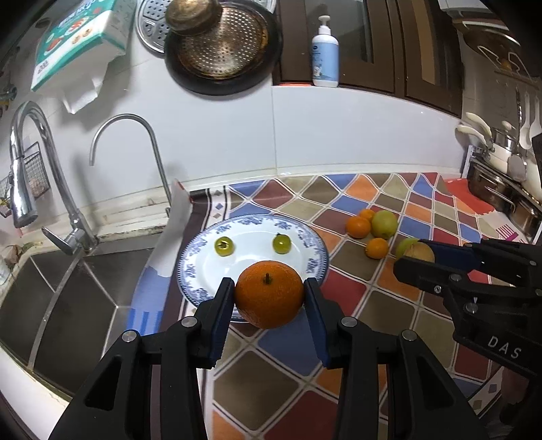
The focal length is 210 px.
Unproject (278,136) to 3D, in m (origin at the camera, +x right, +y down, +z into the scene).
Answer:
(0.021, -0.201, 0.413)

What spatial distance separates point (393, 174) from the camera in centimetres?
46.1

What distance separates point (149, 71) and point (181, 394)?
1.605ft

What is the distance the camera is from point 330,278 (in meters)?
0.268

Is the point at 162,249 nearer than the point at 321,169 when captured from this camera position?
Yes

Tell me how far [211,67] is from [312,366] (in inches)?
18.17

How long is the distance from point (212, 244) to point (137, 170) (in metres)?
0.276

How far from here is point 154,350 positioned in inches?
2.47

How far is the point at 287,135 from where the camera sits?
0.414 m

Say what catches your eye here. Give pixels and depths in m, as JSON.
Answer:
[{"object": "blue-rimmed plate", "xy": [196, 267], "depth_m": 0.290}, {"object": "blue-patterned plate", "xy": [318, 252], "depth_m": 0.294}, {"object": "orange", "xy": [269, 294], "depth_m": 0.101}]

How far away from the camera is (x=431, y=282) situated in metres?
0.094

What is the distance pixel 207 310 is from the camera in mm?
88

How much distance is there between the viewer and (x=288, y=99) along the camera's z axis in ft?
1.204

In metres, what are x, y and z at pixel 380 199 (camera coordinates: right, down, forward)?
(0.265, -0.073, 0.439)

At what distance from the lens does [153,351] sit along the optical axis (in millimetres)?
62

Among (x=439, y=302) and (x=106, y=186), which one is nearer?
(x=439, y=302)

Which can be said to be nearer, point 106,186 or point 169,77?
point 169,77

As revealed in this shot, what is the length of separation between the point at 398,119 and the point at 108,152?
725 mm
